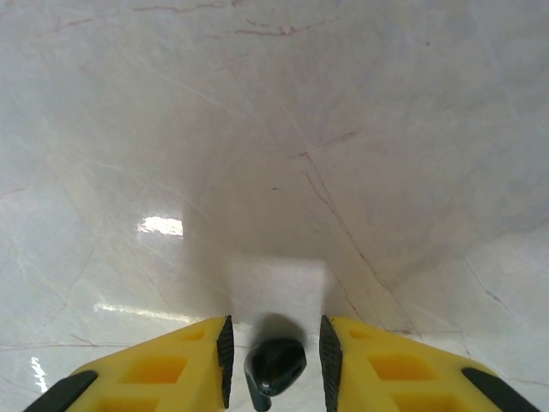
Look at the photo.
### Does the point at <138, 380> lie beyond 17 cm of the camera? Return a boolean.
False

### From the camera, how far is the point at <50, 275> in centimetres?
Somewhere near 9.5 cm.

### Let me know the depth of the point at <124, 63>. [centimetres]
It's about 6.7 cm away.

### How far away does the point at <406, 151> sit from the point where this was shot in centimetres?
Roughly 6.9 cm from the viewpoint.

### how far apart the point at <50, 275> and the point at <138, 380>
[centimetres]
Best guess: 4.8 cm.

### Measure the straight-line distance from the point at <124, 63> to the point at <499, 99>. [centimetres]
Somewhere around 7.3 cm.

